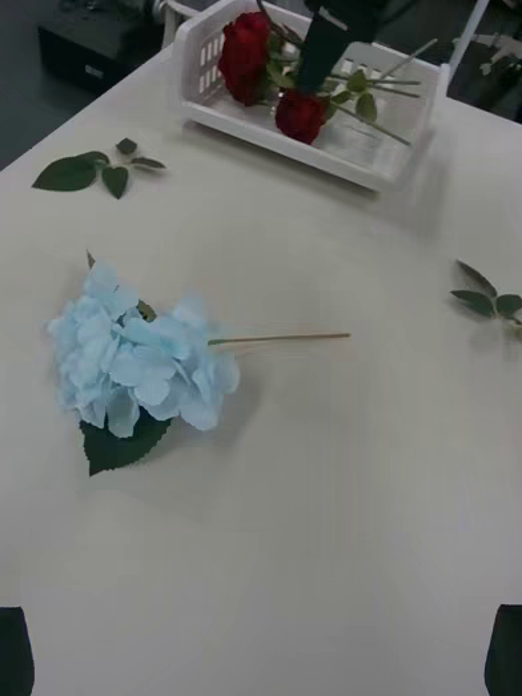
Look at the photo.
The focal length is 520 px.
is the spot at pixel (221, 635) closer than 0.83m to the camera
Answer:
yes
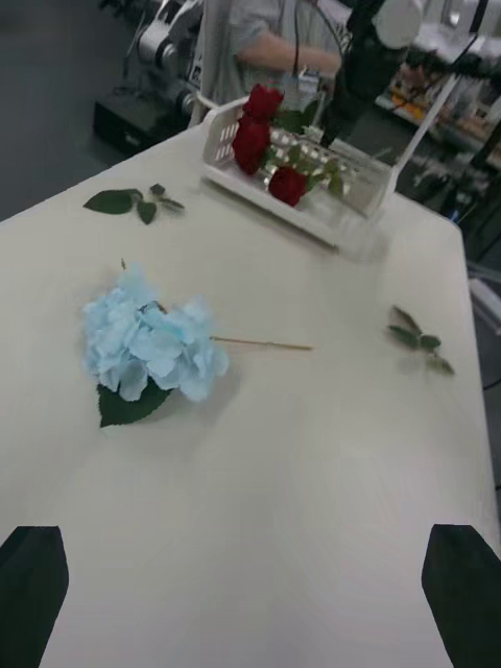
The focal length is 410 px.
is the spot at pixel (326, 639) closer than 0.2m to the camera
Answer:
no
